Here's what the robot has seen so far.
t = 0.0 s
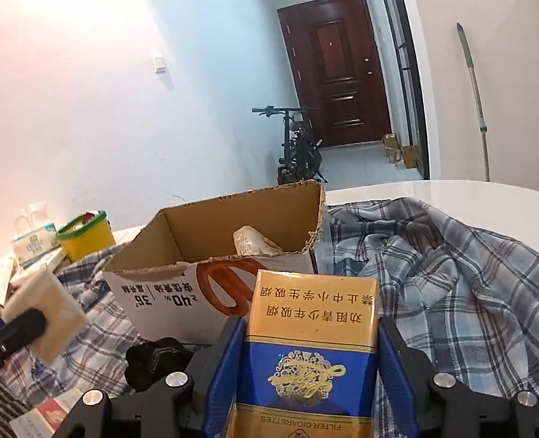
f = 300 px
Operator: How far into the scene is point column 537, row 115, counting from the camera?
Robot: 1007 millimetres
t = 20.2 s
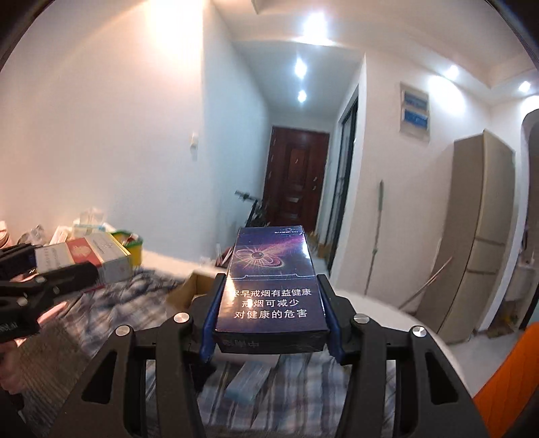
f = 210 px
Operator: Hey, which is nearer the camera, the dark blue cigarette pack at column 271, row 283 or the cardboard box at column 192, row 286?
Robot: The dark blue cigarette pack
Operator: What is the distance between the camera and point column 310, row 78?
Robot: 2136 millimetres
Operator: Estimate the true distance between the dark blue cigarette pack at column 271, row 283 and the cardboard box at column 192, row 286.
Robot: 359 millimetres
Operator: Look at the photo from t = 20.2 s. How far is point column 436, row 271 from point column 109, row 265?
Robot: 2106 millimetres
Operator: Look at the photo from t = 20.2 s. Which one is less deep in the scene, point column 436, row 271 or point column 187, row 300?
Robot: Point column 187, row 300
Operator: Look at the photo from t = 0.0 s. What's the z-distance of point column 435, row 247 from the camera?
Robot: 273 millimetres
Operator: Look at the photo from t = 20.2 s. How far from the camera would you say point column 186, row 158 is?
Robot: 1349 millimetres
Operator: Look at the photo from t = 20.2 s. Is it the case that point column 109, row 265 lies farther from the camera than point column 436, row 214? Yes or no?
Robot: No
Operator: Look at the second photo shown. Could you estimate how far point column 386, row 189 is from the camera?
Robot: 1440 millimetres
